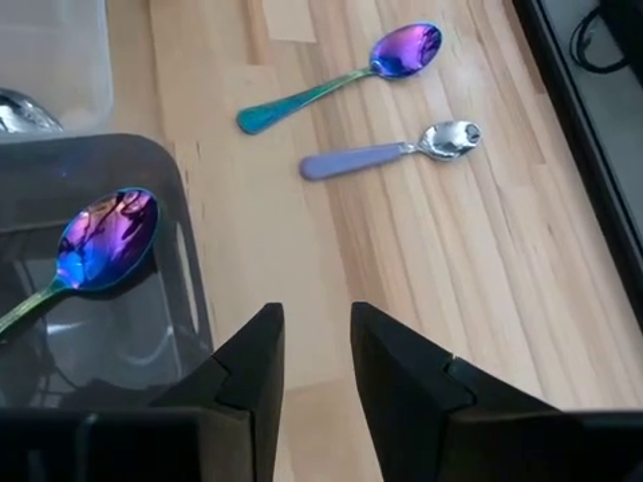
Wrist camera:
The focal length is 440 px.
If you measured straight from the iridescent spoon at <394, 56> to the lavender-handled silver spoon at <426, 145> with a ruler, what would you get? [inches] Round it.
3 inches.
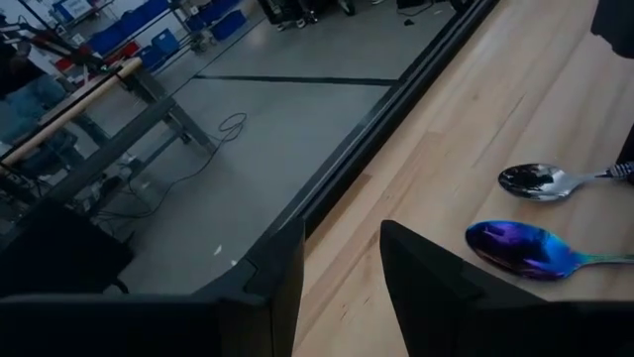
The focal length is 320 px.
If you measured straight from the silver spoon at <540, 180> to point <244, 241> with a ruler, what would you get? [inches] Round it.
63 inches.
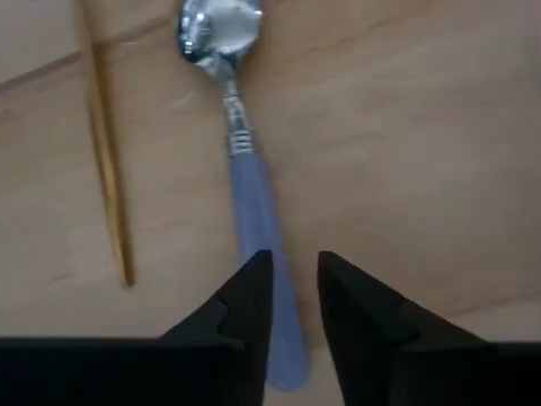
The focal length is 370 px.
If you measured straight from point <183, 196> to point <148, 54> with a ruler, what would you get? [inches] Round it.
2 inches.
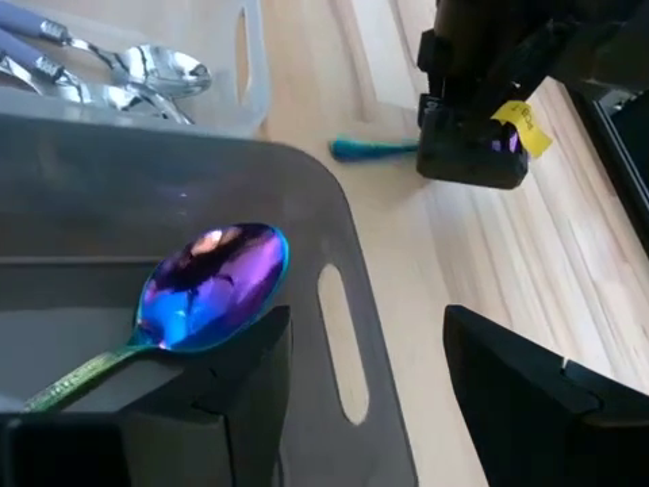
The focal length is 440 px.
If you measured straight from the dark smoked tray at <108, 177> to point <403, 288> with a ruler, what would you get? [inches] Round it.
7 inches.
